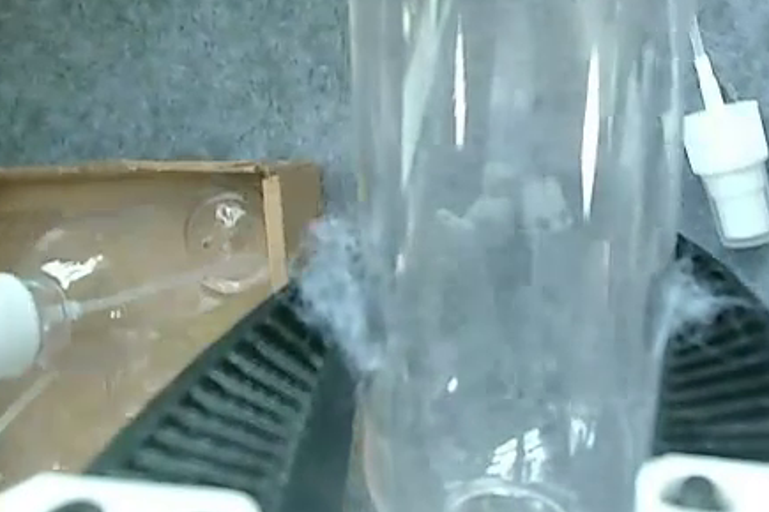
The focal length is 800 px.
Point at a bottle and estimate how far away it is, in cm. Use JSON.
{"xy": [105, 276], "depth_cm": 29.1}
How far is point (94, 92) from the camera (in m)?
0.29
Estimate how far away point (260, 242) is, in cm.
27.7
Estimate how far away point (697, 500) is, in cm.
7.2
